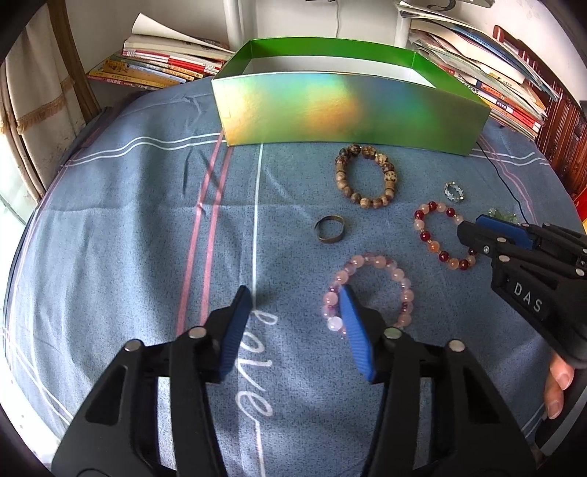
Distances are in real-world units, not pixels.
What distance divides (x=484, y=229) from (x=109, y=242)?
29.6 cm

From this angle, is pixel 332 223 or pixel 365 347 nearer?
pixel 365 347

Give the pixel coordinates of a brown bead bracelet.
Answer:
(367, 176)

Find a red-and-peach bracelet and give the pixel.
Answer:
[440, 235]

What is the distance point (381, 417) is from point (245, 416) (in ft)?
0.272

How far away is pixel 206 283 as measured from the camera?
0.132m

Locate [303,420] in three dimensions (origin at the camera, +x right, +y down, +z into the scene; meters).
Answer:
(0.005, 0.098, 0.088)

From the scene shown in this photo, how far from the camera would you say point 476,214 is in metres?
0.155

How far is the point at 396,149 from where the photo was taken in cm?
19.7

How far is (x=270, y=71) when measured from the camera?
287 millimetres

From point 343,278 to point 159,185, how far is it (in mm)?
174

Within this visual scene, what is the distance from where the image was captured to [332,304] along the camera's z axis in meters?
0.124

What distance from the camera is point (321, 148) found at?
196mm

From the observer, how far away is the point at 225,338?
74 mm

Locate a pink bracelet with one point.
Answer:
(370,294)

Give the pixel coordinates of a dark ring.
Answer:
(330, 229)

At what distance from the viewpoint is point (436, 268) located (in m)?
0.132

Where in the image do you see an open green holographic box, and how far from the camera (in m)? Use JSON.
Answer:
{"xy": [349, 106], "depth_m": 0.165}

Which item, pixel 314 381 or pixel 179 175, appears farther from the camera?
pixel 179 175

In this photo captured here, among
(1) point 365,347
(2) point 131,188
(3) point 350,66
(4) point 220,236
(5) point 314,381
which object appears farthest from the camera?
(3) point 350,66

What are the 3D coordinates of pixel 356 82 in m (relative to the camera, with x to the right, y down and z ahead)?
(0.050, -0.118, 0.143)

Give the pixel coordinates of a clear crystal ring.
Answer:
[454,191]

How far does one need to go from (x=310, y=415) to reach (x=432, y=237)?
5.65 inches
